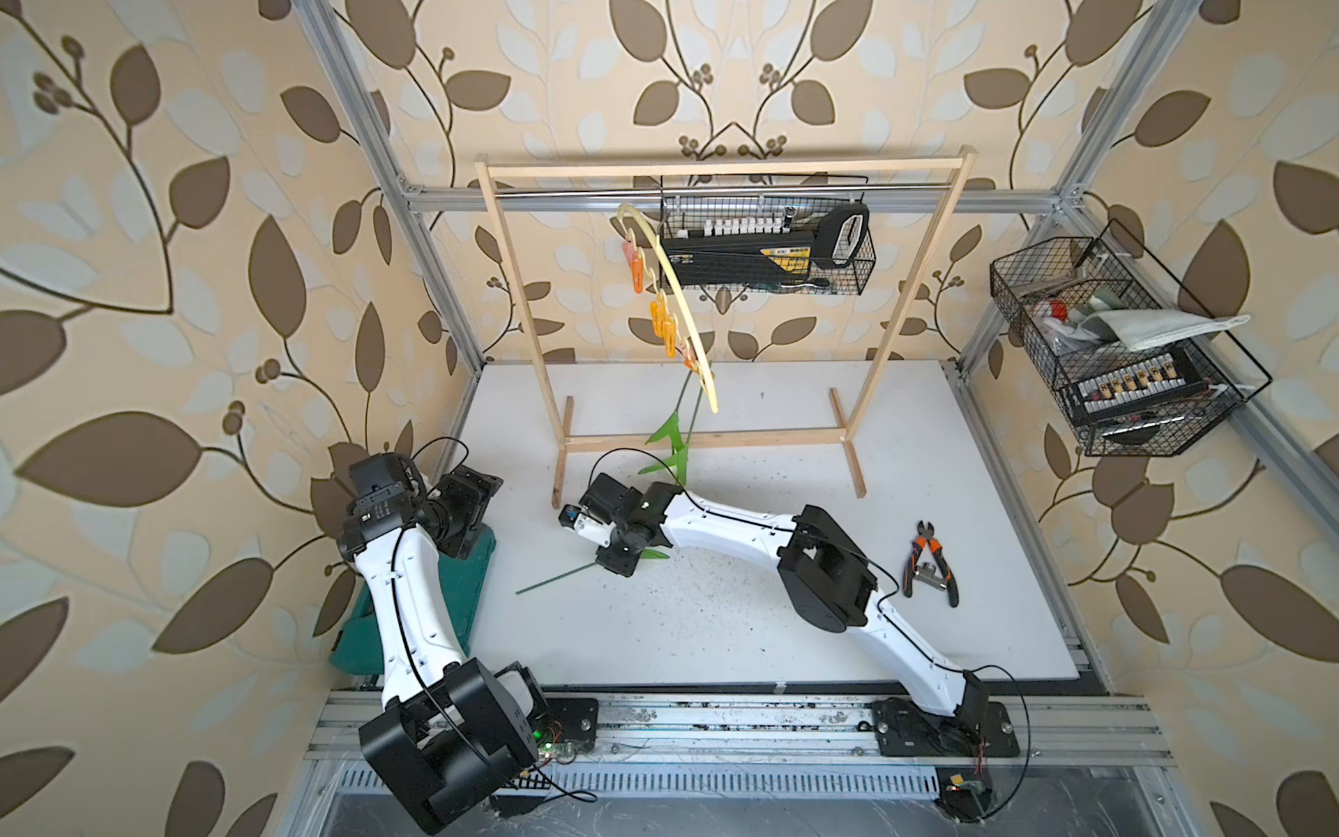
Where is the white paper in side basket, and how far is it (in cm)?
(1137, 330), 65.2 cm
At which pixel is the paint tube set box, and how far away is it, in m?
(1169, 376), 0.661 m
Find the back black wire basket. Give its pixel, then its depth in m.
(762, 234), 0.851 m
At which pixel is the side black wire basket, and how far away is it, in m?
(1133, 365), 0.700 m
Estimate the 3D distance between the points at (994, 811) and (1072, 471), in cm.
57.1
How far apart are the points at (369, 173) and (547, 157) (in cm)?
30.5
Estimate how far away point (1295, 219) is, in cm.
59.0
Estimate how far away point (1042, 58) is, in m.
0.778
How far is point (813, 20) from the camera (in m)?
0.745
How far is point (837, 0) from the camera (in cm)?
72.2
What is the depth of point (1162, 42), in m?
0.734
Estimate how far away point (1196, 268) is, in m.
0.711
